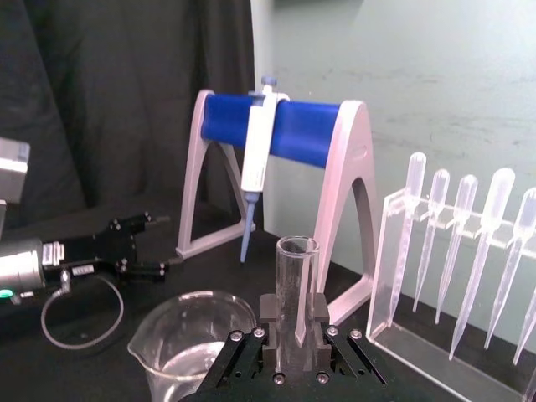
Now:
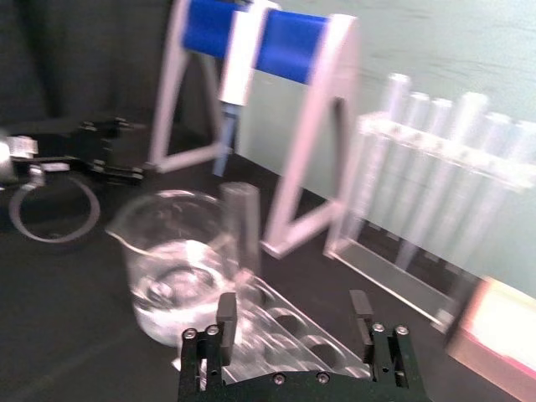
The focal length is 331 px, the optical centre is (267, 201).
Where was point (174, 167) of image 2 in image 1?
[201, 249]
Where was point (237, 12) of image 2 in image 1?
[251, 107]
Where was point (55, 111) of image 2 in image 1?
[90, 201]
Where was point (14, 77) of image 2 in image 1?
[55, 176]
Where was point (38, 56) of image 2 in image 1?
[76, 155]
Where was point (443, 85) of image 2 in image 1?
[465, 142]
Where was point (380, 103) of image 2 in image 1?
[401, 165]
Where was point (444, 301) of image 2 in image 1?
[513, 397]
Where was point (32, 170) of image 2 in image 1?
[59, 276]
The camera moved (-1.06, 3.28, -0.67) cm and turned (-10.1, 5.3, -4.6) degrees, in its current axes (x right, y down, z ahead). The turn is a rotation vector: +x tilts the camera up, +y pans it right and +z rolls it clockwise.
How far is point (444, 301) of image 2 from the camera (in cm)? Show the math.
Same point in image 1: (513, 397)
Lens distortion: small
With the camera's turn undone = (513, 397) rotated by (10.1, -5.3, 4.6) degrees = (439, 332)
Parallax in y = 332 − 301 = 31 px
Pixels from centre = 332 − 201 = 131 px
Depth = (focal length × move down − pixels from centre × move ahead) / parallax = (331 × 3.28 − 131 × (-0.67)) / 31 = (1085.68 − (-87.77)) / 31 = 1173.45 / 31 = 37.9 cm
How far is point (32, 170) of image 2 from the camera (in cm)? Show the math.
Same point in image 1: (59, 276)
Lens distortion: small
With the camera's turn undone = (59, 276) rotated by (10.1, -5.3, 4.6) degrees = (15, 201)
Parallax in y = 201 − 170 = 31 px
Pixels from centre = 201 − 201 = 0 px
Depth = (focal length × move down − pixels from centre × move ahead) / parallax = (331 × 3.28 − 0 × (-0.67)) / 31 = (1085.68 − 0) / 31 = 1085.68 / 31 = 35.0 cm
